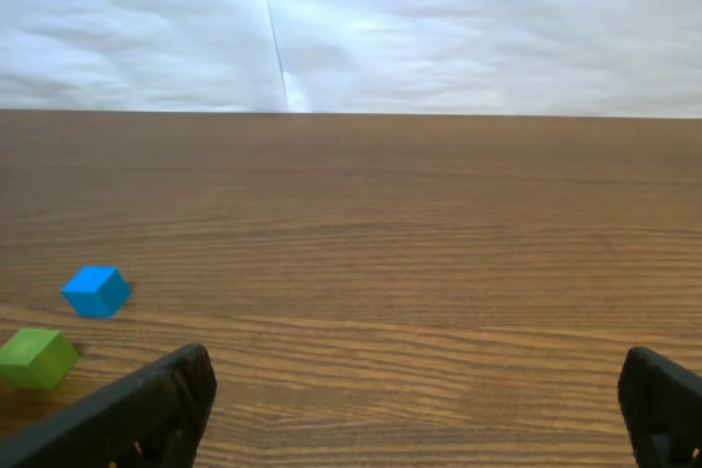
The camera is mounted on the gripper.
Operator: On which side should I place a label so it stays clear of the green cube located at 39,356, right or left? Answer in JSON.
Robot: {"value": "right"}
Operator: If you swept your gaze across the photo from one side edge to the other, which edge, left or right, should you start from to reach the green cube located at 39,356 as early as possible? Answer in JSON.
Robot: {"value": "left"}
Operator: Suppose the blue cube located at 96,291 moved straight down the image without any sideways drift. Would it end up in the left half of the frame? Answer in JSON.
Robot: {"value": "yes"}
